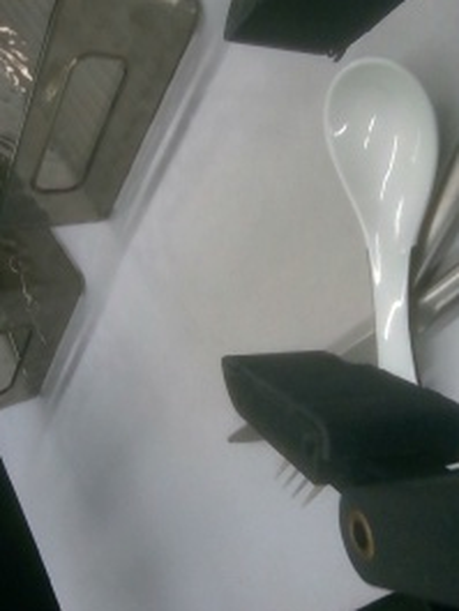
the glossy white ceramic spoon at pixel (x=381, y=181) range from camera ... 18.2 cm
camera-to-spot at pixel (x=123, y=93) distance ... 24.4 cm
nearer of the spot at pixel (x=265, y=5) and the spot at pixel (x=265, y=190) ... the spot at pixel (x=265, y=5)
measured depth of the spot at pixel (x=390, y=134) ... 18.1 cm
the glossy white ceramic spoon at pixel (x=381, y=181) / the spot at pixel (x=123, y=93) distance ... 14.1 cm
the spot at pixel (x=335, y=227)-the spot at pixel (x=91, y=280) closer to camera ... the spot at pixel (x=335, y=227)
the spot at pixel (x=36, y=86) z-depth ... 21.1 cm
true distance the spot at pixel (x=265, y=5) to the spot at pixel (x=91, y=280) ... 29.3 cm
